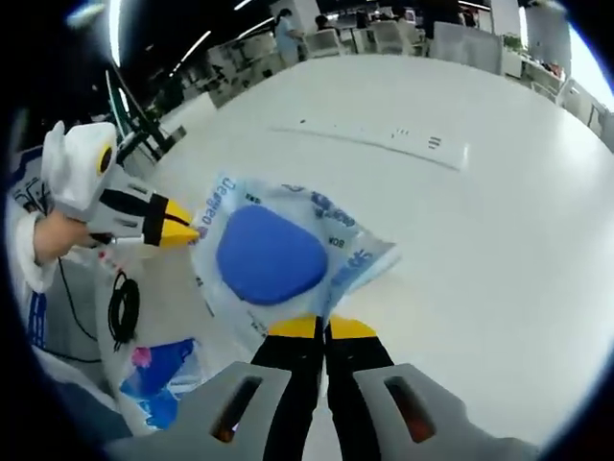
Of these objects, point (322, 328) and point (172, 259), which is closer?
point (322, 328)

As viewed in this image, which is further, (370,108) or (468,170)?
(370,108)

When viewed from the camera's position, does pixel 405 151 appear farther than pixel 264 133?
No

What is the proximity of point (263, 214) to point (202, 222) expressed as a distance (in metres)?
0.08

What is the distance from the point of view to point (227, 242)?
170 millimetres

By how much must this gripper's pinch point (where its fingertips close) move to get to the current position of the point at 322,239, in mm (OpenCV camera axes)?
(-8, -44, 19)

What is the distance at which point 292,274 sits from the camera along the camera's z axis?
0.14 metres

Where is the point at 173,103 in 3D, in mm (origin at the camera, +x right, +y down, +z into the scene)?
(-3380, -2835, 3197)

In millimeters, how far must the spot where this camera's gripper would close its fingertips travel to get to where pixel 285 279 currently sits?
38

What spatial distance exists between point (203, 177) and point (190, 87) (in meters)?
5.23

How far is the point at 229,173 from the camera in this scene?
264 millimetres

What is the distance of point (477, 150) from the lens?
16.6 cm

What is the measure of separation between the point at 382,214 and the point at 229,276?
133mm

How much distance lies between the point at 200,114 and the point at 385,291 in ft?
7.04

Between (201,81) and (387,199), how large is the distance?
5496 mm

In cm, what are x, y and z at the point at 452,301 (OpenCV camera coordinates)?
(8.7, 5.0, 10.4)

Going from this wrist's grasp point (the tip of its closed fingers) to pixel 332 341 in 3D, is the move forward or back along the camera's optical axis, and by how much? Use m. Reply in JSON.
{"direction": "back", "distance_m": 0.051}

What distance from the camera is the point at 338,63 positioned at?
53.7 cm

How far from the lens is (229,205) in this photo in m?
0.20

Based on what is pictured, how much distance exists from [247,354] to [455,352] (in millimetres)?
141

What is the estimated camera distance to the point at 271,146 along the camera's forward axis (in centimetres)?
27.0

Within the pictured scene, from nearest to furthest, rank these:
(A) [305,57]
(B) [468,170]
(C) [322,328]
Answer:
(C) [322,328]
(B) [468,170]
(A) [305,57]

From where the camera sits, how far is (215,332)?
136mm

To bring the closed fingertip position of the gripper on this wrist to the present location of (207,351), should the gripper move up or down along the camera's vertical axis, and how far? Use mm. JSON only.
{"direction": "down", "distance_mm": 51}

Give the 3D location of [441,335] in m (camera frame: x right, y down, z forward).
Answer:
(0.077, 0.069, 0.095)

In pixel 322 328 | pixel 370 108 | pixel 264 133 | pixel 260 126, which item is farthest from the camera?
pixel 260 126

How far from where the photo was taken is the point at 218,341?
13.1 centimetres
